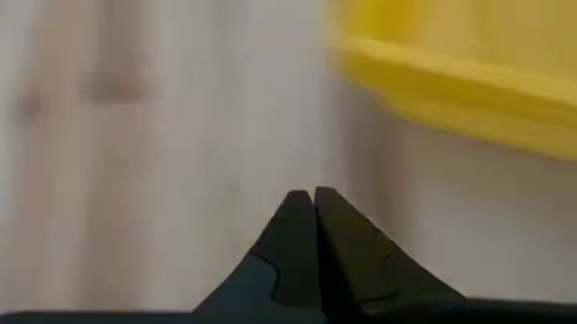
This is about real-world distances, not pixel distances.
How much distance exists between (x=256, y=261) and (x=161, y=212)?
17.3 centimetres

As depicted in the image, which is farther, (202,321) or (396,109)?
(396,109)

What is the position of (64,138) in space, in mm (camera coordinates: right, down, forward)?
(-120, -12, 254)

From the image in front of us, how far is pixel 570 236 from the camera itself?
19.1 cm

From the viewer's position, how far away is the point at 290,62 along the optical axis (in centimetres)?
24.4

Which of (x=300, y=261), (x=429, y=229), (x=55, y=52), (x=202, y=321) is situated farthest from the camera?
(x=55, y=52)

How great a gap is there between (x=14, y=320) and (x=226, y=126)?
21.0 centimetres

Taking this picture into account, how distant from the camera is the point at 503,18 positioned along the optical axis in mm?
217

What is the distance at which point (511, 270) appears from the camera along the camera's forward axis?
0.196 metres

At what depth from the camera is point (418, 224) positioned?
21.5 cm

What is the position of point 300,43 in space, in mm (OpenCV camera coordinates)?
(6, -60, 246)

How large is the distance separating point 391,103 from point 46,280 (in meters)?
0.185

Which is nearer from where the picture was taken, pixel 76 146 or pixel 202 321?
pixel 202 321

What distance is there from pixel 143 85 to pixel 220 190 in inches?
2.88

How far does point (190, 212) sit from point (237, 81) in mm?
70

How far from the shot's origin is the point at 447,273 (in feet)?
0.678

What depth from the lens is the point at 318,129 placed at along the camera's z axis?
0.764 ft

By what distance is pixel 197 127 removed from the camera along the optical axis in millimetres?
243

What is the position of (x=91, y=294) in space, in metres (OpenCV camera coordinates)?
(-0.094, 0.063, 0.230)

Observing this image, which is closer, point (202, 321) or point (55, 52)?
point (202, 321)

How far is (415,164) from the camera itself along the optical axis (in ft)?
0.724

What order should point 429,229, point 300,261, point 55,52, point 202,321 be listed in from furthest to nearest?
point 55,52, point 429,229, point 300,261, point 202,321

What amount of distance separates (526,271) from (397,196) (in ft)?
0.185
